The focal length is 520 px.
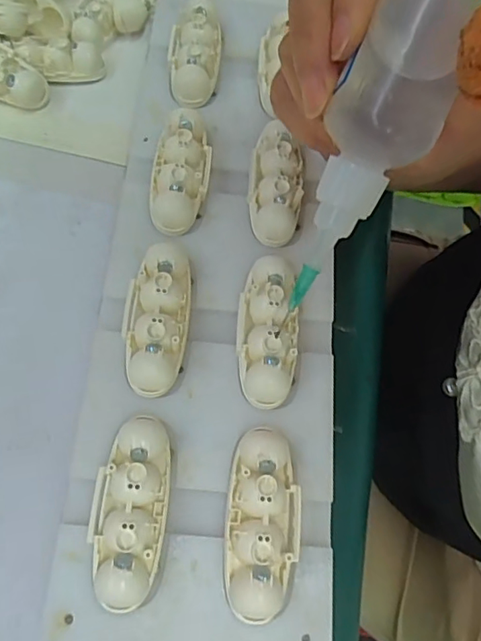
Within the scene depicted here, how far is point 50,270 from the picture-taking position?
24.1 centimetres

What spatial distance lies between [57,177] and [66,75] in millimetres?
61

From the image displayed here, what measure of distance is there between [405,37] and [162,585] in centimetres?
19.2

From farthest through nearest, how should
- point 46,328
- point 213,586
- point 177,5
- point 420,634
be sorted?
point 420,634
point 177,5
point 46,328
point 213,586

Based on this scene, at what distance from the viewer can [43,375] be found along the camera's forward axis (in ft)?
0.73

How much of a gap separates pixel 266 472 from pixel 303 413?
32 millimetres

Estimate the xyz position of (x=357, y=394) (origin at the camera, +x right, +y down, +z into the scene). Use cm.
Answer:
(5.3, 3.3, 24.0)

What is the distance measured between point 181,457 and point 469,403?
146mm

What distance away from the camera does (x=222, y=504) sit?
196mm

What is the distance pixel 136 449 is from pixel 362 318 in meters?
0.12

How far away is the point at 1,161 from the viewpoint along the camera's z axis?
258 mm

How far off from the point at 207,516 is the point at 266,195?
137 millimetres

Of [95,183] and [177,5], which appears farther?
[177,5]

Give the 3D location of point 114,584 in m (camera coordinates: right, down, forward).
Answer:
(-0.041, 0.086, 0.170)

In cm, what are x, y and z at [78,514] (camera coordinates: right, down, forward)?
(-5.9, 7.1, 19.0)

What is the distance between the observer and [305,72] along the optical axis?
0.17 meters

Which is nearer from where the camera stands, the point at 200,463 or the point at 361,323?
the point at 200,463

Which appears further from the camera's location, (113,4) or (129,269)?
(113,4)

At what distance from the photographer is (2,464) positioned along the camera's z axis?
207 millimetres

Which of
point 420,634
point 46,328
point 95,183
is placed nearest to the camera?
point 46,328

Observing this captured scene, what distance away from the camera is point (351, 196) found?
6.78 inches

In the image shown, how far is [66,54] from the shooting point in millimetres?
270

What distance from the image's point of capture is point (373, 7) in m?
0.15
